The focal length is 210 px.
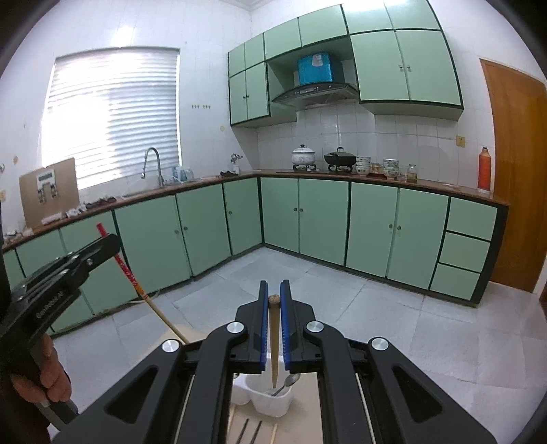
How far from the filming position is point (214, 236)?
176.7cm

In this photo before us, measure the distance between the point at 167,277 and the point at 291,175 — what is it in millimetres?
1336

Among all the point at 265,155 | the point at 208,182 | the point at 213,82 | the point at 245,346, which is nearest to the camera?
the point at 245,346

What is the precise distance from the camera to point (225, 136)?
223.9 centimetres

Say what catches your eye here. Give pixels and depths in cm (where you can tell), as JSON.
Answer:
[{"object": "spoon", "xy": [289, 382], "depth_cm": 25.1}, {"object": "plain chopstick", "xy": [274, 342]}]

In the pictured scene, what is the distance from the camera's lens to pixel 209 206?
1.670 meters

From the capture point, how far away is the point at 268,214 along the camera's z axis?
210.6cm

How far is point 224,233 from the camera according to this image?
6.051ft

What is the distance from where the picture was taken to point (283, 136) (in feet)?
7.694

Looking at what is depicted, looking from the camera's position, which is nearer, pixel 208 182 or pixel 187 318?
pixel 187 318

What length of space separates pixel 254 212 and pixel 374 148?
134.8 cm

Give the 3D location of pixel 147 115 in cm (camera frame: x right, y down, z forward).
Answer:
(-121.6, -112.7, 151.5)

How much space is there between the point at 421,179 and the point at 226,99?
2248 millimetres

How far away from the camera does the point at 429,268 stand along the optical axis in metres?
1.164

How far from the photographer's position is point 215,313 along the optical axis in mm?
1297

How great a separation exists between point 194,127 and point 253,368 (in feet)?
7.713

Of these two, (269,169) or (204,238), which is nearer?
(204,238)

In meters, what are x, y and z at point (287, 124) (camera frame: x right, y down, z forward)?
(0.165, -1.286, 2.256)
